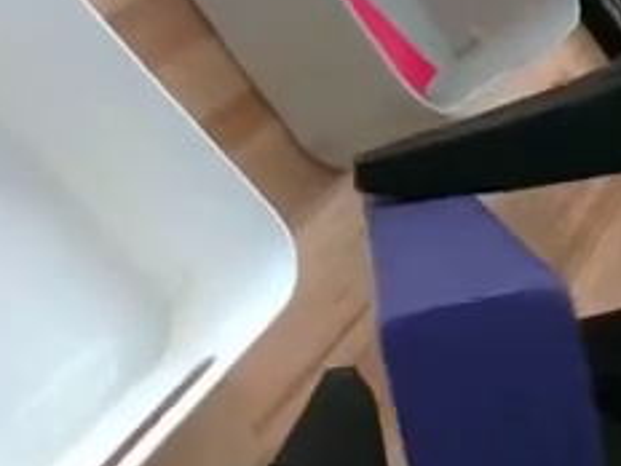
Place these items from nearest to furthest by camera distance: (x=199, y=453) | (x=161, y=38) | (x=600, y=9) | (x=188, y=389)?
1. (x=188, y=389)
2. (x=199, y=453)
3. (x=161, y=38)
4. (x=600, y=9)

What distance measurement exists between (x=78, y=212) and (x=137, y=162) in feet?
0.14

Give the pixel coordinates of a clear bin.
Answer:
(483, 14)

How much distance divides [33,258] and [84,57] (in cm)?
7.8

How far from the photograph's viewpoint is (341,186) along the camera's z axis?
406 millimetres

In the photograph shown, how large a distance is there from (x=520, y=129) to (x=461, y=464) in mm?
77

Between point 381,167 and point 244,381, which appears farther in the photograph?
point 244,381

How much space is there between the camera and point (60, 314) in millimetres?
323

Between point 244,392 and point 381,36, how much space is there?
0.19 metres

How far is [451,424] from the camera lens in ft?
0.24

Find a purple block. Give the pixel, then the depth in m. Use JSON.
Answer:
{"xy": [493, 429], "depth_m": 0.074}

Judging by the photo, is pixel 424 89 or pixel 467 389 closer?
pixel 467 389

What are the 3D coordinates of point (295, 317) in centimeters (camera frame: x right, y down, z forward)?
(-0.5, 3.6, 37.3)

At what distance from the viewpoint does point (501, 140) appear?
0.14m

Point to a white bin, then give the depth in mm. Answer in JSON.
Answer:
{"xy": [212, 253], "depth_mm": 316}

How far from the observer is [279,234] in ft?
0.94

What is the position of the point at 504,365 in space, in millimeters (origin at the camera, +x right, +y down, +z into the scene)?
(17, 12, 74)

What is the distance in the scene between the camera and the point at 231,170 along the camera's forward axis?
284mm

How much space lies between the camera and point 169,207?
0.32 metres

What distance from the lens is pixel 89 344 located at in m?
0.32
